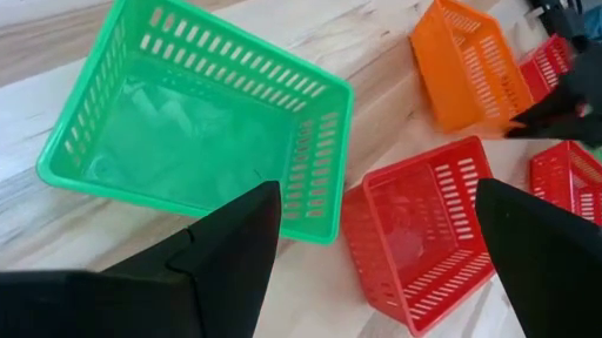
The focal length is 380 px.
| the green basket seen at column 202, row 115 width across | 15.2 cm |
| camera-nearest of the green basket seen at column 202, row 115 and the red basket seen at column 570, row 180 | the green basket |
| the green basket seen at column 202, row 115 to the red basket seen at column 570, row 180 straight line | 44.0 cm |
